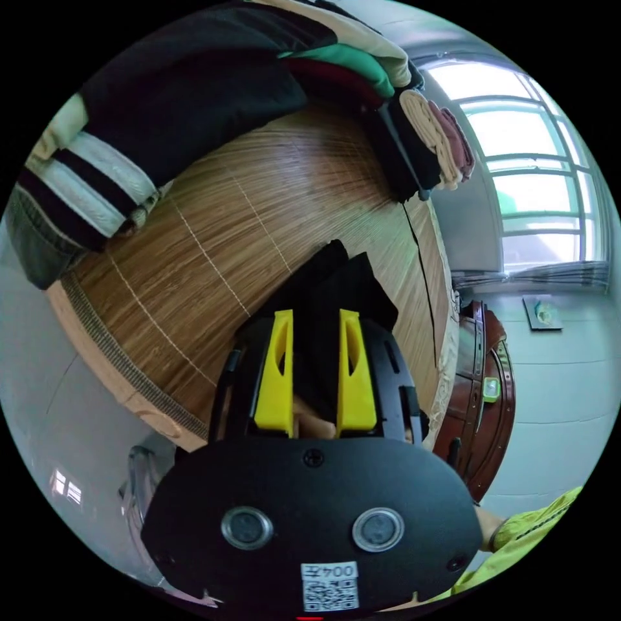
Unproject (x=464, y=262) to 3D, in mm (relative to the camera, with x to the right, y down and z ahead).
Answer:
(1854, -662, 1701)

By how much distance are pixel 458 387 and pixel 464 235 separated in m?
1.60

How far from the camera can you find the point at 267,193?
7.41 inches

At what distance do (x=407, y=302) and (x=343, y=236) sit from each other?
335mm

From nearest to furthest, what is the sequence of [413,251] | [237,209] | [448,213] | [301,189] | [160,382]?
1. [160,382]
2. [237,209]
3. [301,189]
4. [413,251]
5. [448,213]

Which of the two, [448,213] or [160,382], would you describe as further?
[448,213]

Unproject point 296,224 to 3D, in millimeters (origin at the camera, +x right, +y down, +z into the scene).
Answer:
(-21, -120, 220)

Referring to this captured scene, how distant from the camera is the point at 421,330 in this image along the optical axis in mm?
636

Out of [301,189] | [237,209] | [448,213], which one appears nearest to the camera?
[237,209]

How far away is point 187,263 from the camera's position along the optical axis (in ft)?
0.45

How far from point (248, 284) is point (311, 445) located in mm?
162

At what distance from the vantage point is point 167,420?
11.7 cm

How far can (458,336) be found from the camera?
142.9 cm

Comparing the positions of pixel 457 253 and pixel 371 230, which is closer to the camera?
pixel 371 230

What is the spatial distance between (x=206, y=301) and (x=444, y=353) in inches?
61.17

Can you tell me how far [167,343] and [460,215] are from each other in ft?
7.77

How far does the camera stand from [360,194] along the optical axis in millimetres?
337

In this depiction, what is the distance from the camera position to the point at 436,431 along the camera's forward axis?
0.94m

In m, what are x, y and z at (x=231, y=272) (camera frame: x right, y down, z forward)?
(-0.079, -0.044, 0.165)

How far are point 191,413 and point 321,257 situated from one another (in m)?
0.24

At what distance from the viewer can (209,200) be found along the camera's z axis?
0.14 metres

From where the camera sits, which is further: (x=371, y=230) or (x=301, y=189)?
(x=371, y=230)

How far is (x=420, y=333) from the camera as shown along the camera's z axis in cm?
63.1
